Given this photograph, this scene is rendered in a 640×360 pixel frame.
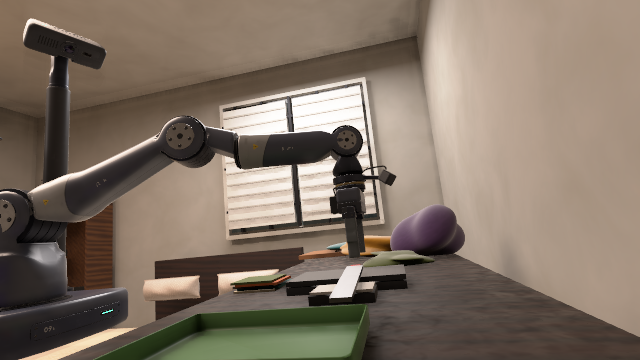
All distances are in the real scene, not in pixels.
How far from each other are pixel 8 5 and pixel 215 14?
138.3 cm

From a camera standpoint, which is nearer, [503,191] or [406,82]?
[503,191]

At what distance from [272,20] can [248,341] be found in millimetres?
2746

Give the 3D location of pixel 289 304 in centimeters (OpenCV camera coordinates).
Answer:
(-6.3, 25.8, 67.1)

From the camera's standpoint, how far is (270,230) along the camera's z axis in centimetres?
317.0

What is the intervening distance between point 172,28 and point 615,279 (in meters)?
3.07

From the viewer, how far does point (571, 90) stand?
0.77m

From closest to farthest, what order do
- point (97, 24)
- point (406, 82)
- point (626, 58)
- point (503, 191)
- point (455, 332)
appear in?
point (455, 332) < point (626, 58) < point (503, 191) < point (97, 24) < point (406, 82)

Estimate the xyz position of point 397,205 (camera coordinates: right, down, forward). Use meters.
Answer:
(0.703, 0.231, 2.935)

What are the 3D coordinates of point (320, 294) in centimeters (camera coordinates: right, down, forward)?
(0.1, 22.4, 63.4)

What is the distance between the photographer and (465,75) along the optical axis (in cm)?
163.5

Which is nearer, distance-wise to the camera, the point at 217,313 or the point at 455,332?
the point at 455,332

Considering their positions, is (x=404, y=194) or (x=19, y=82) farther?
(x=19, y=82)

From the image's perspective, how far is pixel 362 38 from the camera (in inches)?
121.00

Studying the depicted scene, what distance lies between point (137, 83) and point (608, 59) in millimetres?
3880

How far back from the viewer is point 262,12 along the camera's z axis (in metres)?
2.58

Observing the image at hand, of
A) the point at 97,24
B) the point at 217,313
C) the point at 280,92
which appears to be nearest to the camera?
the point at 217,313

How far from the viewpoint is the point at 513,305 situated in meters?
0.49

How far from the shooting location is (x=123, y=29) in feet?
8.58

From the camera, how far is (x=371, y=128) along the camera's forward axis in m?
3.01

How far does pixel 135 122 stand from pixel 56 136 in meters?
3.23

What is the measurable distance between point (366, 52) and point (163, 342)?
10.524ft

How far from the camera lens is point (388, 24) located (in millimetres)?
2901
